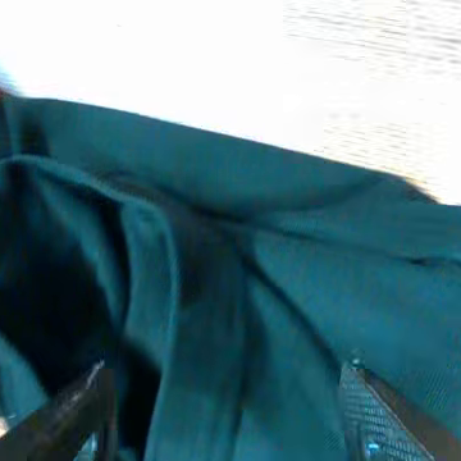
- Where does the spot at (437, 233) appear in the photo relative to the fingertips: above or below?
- above
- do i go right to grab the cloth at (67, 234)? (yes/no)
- no
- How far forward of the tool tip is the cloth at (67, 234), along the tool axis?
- 0.06 m
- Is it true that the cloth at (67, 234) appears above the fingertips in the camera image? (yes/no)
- yes
